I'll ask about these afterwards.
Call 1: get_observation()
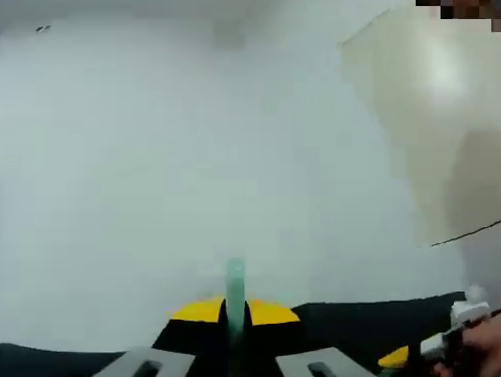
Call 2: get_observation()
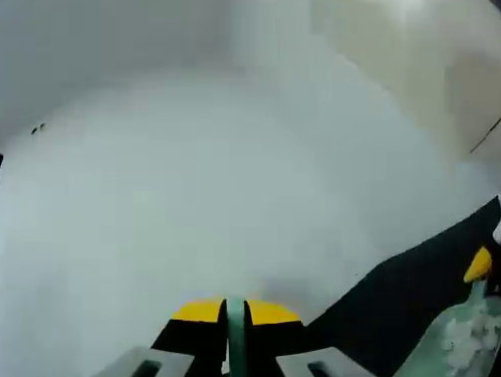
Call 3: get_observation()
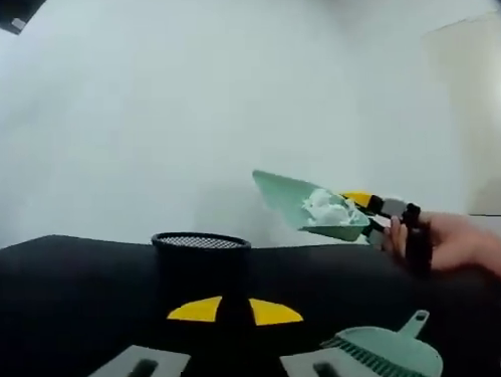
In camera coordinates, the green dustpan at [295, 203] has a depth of two hundred sixty-nine millimetres.
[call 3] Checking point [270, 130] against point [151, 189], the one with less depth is point [151, 189].
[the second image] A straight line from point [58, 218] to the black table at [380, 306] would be one thousand one hundred fifty-six millimetres long.
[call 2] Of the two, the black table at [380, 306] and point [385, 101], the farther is point [385, 101].
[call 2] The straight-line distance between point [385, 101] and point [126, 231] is one thousand two millimetres.
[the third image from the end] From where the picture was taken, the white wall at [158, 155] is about six hundred eighty-eight millimetres away.
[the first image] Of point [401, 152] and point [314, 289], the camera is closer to point [401, 152].
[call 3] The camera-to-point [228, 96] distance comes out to six hundred ninety millimetres.
